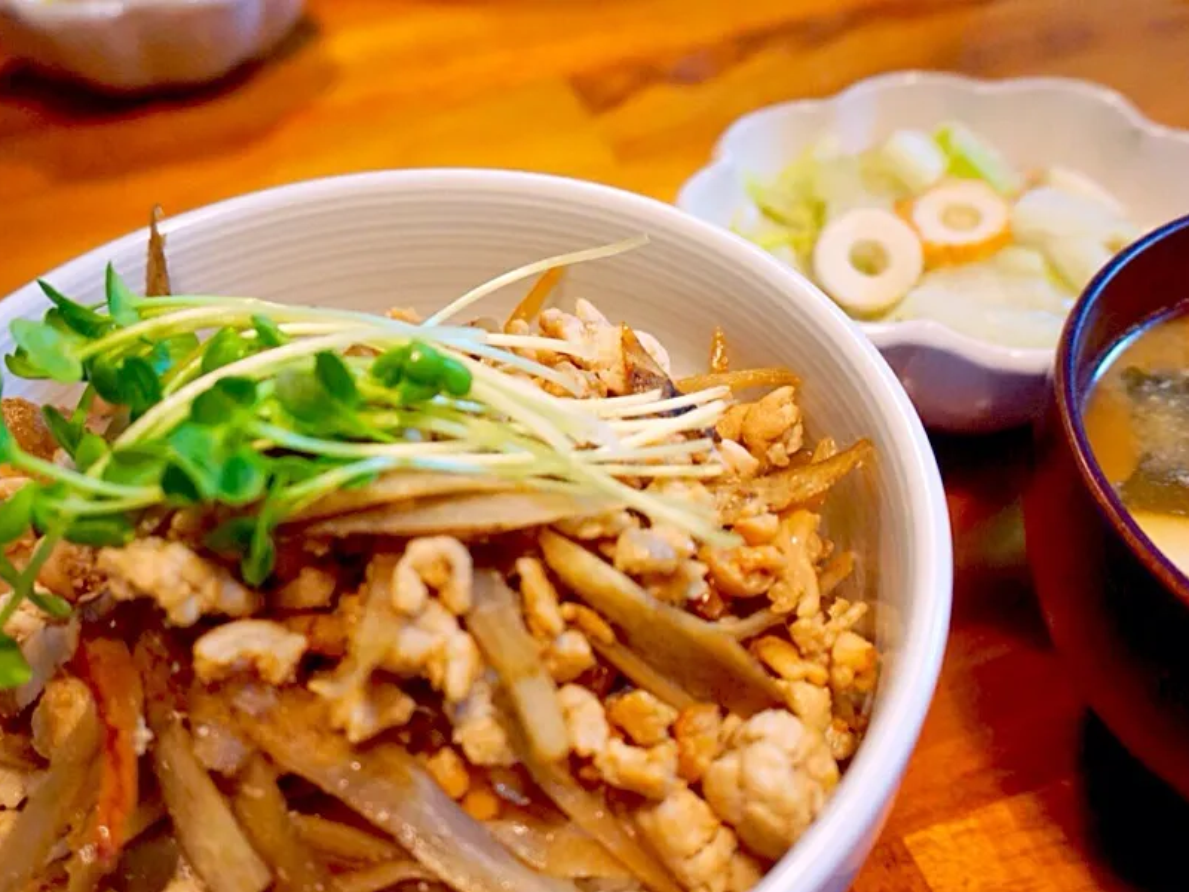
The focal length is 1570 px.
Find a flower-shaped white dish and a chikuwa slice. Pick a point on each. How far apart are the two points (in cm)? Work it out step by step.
Flower-shaped white dish: pixel (1026, 143), depth ≈ 34.8 cm
Chikuwa slice: pixel (867, 260), depth ≈ 31.8 cm
Gap across the image ≈ 5.0 cm
Depth gap = 34.8 - 31.8 = 3.0 cm
Straight-line distance = √(gap across the image² + depth gap²) = √(5.0² + 3.0²) = 5.8 cm
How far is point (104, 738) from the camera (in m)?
0.201
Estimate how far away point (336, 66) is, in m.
0.365
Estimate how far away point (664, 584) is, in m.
0.205
